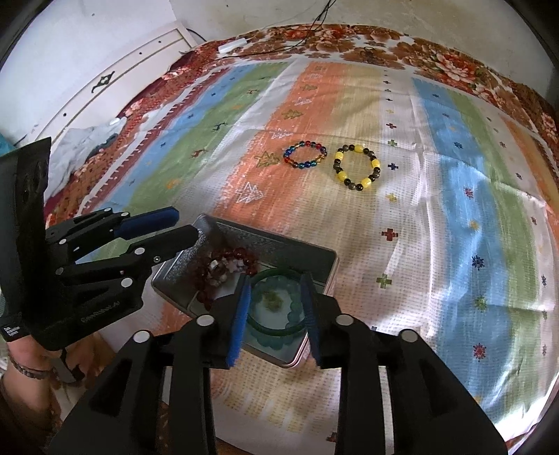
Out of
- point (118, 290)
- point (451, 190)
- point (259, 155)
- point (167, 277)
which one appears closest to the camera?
point (118, 290)

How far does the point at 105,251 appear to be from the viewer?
28.6 cm

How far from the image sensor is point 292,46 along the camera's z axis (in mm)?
630

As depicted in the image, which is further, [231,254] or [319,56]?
[319,56]

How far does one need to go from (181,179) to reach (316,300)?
0.324m

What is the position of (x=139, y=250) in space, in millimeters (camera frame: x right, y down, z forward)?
(-86, 13, 113)

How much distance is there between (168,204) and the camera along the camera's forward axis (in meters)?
0.307

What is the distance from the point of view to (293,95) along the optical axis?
42.6 cm

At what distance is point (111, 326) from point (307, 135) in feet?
1.437

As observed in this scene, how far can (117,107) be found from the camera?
63.4 centimetres

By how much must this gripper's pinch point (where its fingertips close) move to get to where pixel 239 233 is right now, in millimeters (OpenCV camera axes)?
(-38, -33, 72)

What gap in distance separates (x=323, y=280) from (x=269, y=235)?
0.068m

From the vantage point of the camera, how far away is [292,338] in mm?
186

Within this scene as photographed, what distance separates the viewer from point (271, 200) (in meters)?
0.284

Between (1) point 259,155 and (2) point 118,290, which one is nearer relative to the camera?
(2) point 118,290

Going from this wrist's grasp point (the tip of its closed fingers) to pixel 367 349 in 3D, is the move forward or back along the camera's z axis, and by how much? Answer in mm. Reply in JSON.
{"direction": "back", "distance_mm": 70}

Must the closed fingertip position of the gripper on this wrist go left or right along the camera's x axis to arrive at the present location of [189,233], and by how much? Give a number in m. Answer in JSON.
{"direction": "left", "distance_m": 0.066}

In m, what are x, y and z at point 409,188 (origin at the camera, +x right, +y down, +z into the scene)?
(0.181, -0.057, 0.255)

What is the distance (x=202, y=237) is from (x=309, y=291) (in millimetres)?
147

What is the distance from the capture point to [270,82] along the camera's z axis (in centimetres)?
48.1

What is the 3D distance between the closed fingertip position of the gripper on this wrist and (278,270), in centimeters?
8.9

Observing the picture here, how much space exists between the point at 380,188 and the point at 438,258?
119 mm

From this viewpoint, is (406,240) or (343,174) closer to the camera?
(406,240)

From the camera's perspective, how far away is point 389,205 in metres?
0.248

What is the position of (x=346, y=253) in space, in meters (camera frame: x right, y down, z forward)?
(0.074, 0.027, 0.227)

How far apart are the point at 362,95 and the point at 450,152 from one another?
0.765 ft

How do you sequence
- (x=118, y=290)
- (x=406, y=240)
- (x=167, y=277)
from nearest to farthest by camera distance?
(x=118, y=290)
(x=167, y=277)
(x=406, y=240)
